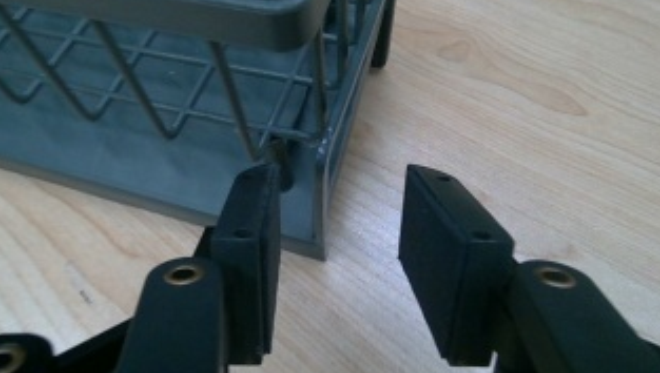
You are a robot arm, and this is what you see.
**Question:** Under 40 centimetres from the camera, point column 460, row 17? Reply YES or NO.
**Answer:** YES

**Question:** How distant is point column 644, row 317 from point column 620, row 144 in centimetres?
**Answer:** 6.6

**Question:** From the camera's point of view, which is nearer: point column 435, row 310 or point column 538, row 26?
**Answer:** point column 435, row 310

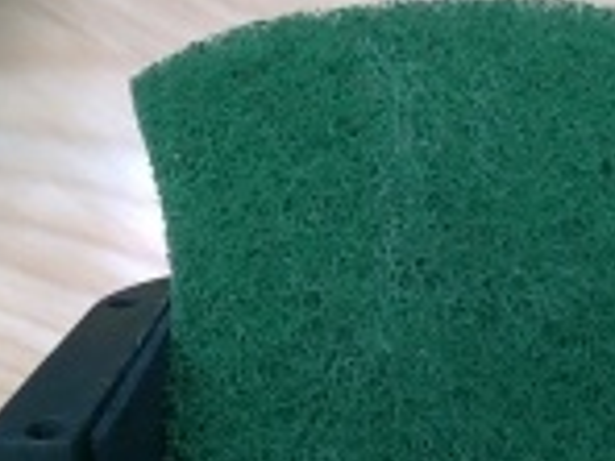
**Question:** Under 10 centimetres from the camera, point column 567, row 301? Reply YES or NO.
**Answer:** YES

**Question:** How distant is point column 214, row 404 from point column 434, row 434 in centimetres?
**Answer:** 2.0

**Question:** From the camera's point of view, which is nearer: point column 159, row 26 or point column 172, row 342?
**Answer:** point column 172, row 342

